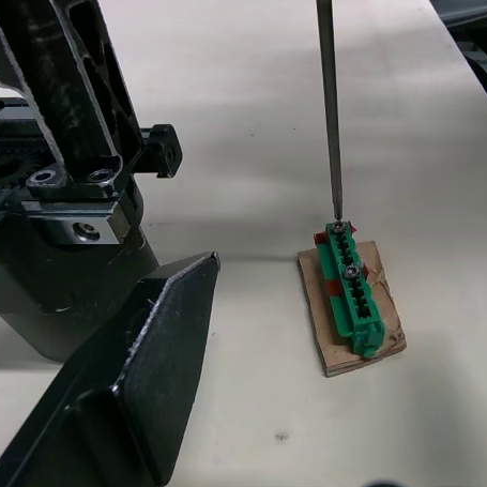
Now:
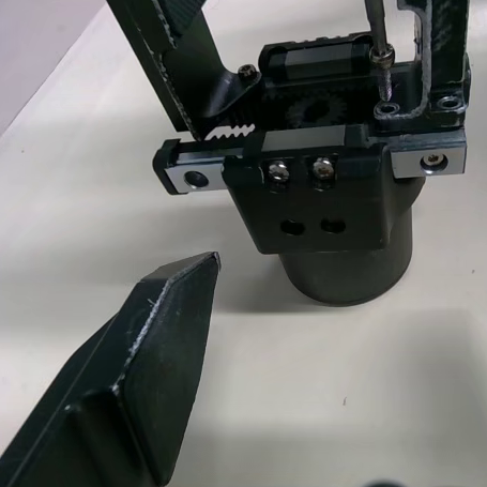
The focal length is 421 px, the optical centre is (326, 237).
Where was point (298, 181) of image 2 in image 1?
out of view
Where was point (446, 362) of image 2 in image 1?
hidden
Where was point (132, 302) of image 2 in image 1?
on the gripper
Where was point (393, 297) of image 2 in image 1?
hidden
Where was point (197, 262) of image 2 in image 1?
on the gripper
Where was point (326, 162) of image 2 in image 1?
out of view
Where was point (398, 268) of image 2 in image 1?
hidden
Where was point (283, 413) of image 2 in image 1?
out of view
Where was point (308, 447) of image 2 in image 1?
out of view
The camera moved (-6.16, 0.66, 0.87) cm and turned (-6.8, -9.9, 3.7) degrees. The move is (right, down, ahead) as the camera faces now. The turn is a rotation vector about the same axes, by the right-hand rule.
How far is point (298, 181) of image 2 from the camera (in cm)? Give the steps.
Same point in image 1: out of view, so can't triangulate
Depth ~ 9.0 cm
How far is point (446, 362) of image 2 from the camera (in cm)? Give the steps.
Same point in image 1: hidden, so can't triangulate
Depth ~ 12.0 cm
